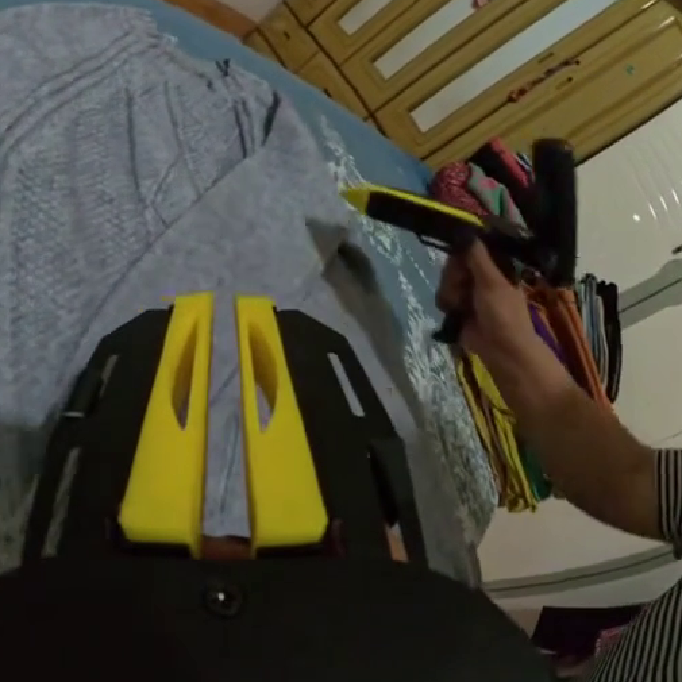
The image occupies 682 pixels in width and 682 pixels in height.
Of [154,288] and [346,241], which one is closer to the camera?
[154,288]

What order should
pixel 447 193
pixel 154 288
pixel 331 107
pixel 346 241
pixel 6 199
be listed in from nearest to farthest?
pixel 6 199 → pixel 154 288 → pixel 346 241 → pixel 331 107 → pixel 447 193

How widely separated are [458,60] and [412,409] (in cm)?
222.4

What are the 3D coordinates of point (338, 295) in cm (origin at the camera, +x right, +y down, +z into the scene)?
(-0.3, -6.8, 57.1)

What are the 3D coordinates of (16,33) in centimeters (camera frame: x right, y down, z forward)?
(-33.8, -35.9, 22.6)

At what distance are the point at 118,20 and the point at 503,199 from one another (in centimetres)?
139.2

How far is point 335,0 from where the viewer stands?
208.3 cm

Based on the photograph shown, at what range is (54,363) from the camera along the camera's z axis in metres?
0.206

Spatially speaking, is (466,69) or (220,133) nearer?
(220,133)

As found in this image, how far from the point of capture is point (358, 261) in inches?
27.02

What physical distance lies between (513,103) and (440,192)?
3.245 feet

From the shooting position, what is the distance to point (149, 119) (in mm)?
354

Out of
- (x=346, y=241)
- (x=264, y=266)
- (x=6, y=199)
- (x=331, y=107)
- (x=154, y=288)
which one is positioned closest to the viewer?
(x=6, y=199)

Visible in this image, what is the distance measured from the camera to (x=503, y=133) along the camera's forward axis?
6.069 feet

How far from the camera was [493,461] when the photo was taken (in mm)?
912

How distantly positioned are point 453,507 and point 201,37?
38.64 inches

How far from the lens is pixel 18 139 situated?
20.9cm

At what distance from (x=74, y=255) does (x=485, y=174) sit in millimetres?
1548

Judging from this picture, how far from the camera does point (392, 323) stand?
70.8cm

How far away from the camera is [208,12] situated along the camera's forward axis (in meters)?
2.030

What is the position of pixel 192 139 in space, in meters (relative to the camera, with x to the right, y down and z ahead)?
(-0.173, -0.253, 0.405)

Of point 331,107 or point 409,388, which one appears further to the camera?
point 331,107

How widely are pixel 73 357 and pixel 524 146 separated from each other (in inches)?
87.00
